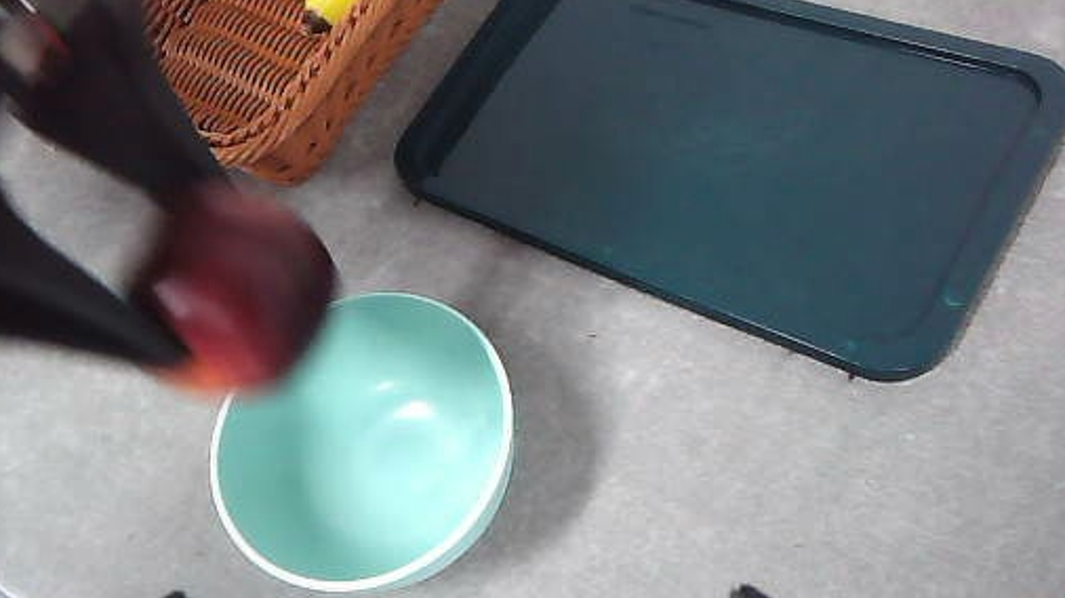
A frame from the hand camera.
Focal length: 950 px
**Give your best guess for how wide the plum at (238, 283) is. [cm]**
4.4

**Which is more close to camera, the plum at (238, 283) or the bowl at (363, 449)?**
plum

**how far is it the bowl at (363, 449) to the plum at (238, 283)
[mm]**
169

